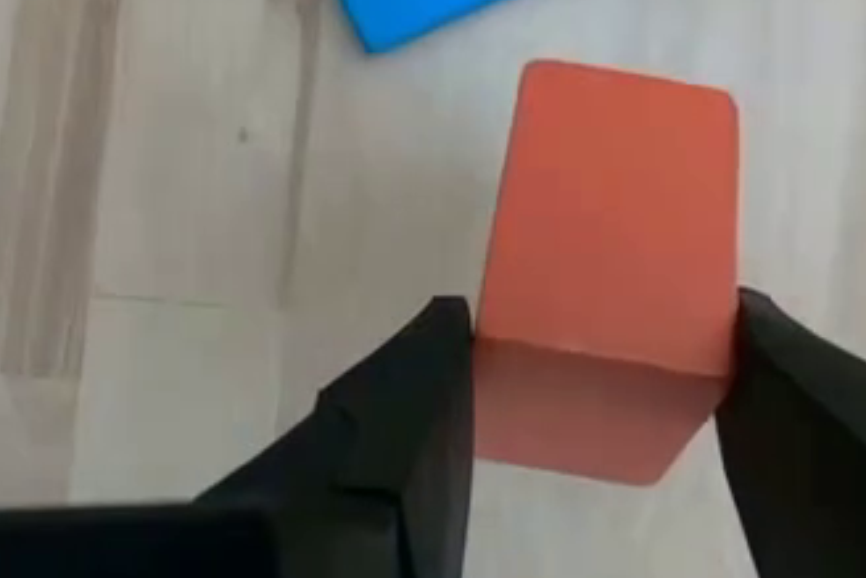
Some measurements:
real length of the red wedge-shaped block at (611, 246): 58 mm
